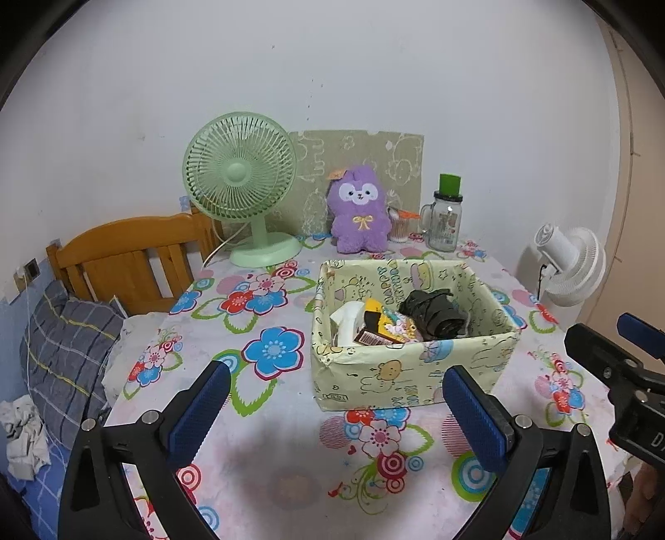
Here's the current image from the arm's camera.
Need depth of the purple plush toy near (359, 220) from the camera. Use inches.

~21.4 inches

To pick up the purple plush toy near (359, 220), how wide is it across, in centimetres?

~12.2 centimetres

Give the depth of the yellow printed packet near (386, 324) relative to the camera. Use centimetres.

~25.4 centimetres

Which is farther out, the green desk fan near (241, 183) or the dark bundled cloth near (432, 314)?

the green desk fan

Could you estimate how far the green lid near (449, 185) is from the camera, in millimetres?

~501 millimetres

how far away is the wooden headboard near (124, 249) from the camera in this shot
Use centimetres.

~62.1 centimetres

